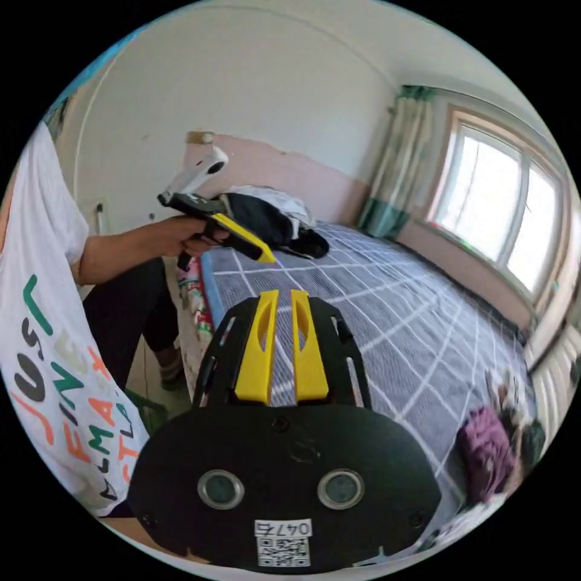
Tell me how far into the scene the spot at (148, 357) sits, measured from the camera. Roughly 700 millimetres.
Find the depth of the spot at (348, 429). Roughly 43 millimetres.
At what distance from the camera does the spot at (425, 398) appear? Roughly 326 millimetres.
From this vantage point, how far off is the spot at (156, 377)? Roughly 638 millimetres.
